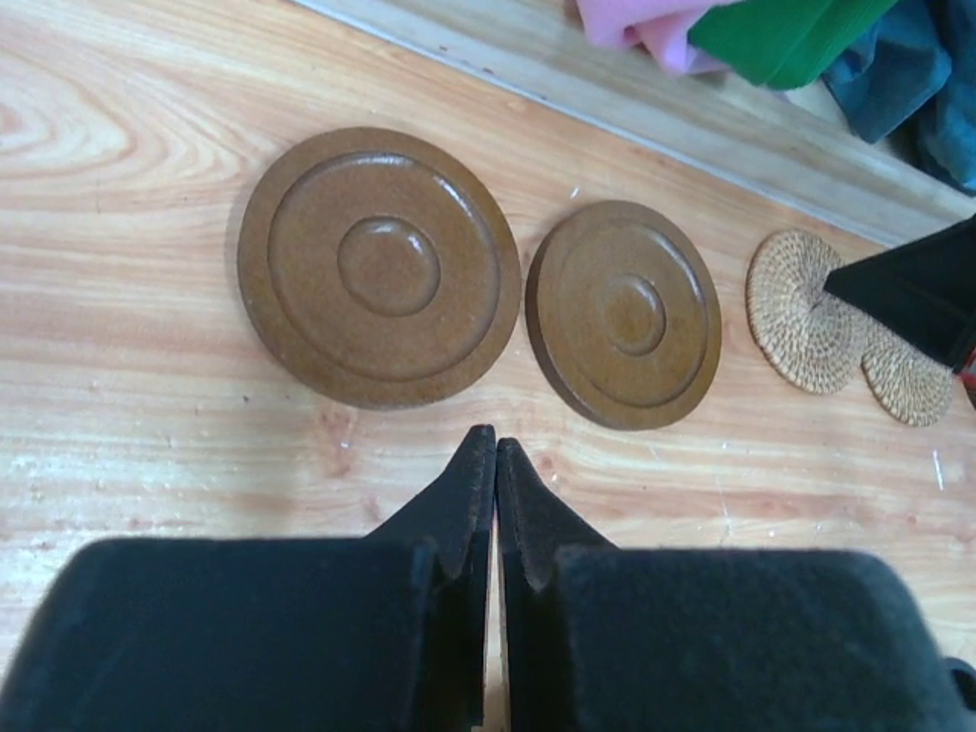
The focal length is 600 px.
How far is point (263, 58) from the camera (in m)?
0.224
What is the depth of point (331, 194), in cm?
22.0
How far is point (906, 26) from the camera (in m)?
0.338
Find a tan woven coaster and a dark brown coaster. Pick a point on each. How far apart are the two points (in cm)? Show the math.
Tan woven coaster: at (809, 331), depth ≈ 34.3 cm
Dark brown coaster: at (377, 258), depth ≈ 22.8 cm
Offset across the image ≈ 22.7 cm
Depth offset = 34.3 - 22.8 = 11.5 cm
Straight-line distance = √(offset across the image² + depth offset²) = √(22.7² + 11.5²) = 25.4 cm
